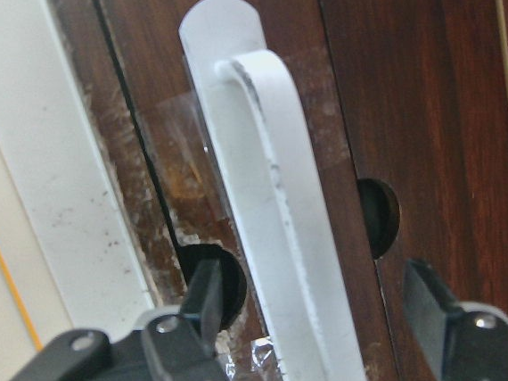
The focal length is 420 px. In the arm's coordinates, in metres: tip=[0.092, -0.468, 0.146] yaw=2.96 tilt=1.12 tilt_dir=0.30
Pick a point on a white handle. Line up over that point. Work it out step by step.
White handle: at (249, 100)
Going straight down, the gripper lands at: (311, 269)
Gap right in the picture ≈ -0.016 m
Gap up in the picture ≈ 0.067 m
Picture right, in the arm's axes = (cos(yaw), sin(yaw)) = (cos(2.96), sin(2.96)) = (-0.984, 0.181)
Picture up, in the arm's axes = (-sin(yaw), cos(yaw)) = (-0.181, -0.984)
Move = gap right · picture right + gap up · picture up = -0.016 · (-0.984, 0.181) + 0.067 · (-0.181, -0.984) = (0.004, -0.069) m
Target = tip + move = (0.092, -0.468) + (0.004, -0.069) = (0.096, -0.537) m
Length of the move = √(0.004² + (-0.069)²) = 0.069 m
Lined up already (within 0.02 m)? 0.069 ≥ 0.02, so no
